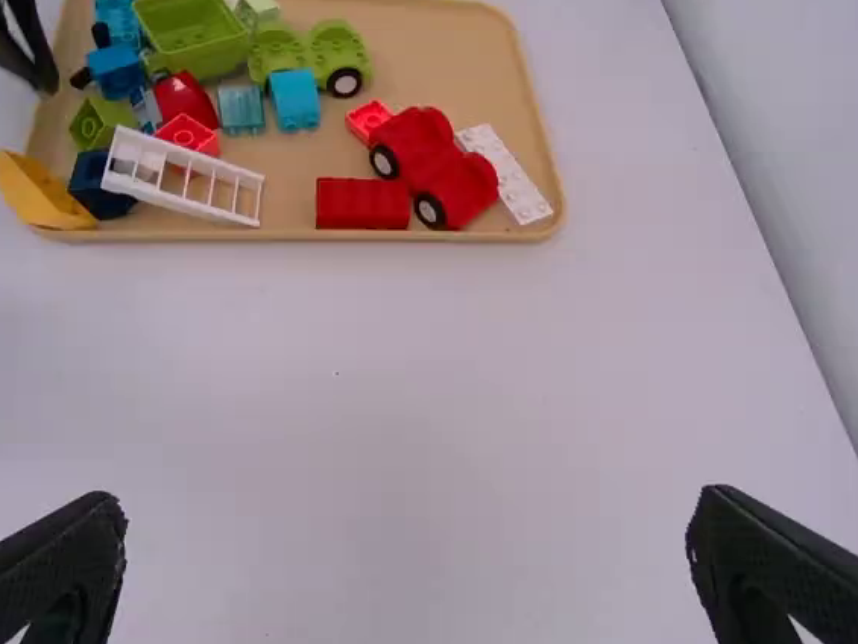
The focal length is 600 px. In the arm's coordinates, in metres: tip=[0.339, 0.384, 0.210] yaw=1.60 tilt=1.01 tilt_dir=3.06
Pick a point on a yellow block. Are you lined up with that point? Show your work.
Yellow block: at (35, 195)
Spot straight below the gripper: (330, 618)
Gap right in the picture ≈ -0.191 m
Gap up in the picture ≈ 0.219 m
Picture right, in the arm's axes = (cos(yaw), sin(yaw)) = (cos(1.60), sin(1.60)) = (-0.029, 1.000)
Picture up, in the arm's axes = (-sin(yaw), cos(yaw)) = (-1.000, -0.029)
Move = gap right × picture right + gap up × picture up = -0.191 × (-0.029, 1.000) + 0.219 × (-1.000, -0.029) = (-0.213, -0.197) m
Target = tip + move = (0.339, 0.384) + (-0.213, -0.197) = (0.126, 0.187) m
Distance to move = √((-0.213)² + (-0.197)²) = 0.290 m
Lined up (within 0.02 m)? 0.290 ≥ 0.02, so no
